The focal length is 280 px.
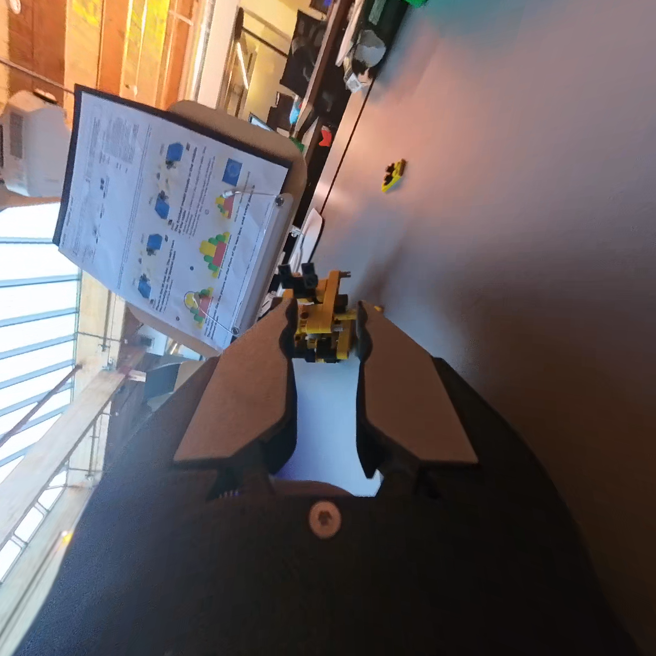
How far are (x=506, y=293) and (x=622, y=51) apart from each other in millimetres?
85

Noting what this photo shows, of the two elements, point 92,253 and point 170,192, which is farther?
point 92,253

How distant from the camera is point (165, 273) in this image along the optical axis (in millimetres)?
438

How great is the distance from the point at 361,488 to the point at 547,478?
109mm

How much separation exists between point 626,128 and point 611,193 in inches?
0.83

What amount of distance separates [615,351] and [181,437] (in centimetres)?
11.3

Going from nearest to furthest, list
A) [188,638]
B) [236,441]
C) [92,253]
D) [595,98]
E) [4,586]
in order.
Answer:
1. [188,638]
2. [236,441]
3. [595,98]
4. [92,253]
5. [4,586]

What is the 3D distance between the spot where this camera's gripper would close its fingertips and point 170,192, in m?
0.396

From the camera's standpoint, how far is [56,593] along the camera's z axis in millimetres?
44

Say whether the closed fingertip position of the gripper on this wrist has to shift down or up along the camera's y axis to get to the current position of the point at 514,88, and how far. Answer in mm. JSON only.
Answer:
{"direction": "up", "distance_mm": 100}

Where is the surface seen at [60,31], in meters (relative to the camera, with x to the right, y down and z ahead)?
(-2.797, -3.105, 2.883)

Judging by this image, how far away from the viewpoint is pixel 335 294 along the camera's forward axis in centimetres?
19.1

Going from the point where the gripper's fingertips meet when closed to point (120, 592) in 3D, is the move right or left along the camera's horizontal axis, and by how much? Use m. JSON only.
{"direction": "left", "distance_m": 0.031}

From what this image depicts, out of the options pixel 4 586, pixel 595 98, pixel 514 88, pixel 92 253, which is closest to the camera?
pixel 595 98

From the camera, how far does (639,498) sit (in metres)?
0.060

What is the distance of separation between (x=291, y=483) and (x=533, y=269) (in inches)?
5.00

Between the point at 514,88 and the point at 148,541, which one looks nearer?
the point at 148,541

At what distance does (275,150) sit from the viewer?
0.361 m

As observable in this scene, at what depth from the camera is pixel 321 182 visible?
1.812ft

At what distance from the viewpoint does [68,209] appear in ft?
1.698

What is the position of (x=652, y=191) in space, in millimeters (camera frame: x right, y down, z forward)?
(87, -37, 74)

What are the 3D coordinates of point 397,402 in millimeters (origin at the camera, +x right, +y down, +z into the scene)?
(20, 21, 78)

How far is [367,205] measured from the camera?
273 millimetres

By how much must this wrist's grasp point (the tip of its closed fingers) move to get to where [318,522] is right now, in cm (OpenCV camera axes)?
(-0.2, 5.1, -10.1)

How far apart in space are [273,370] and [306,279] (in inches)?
3.93

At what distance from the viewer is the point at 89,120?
0.466m

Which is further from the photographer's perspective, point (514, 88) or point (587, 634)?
point (514, 88)
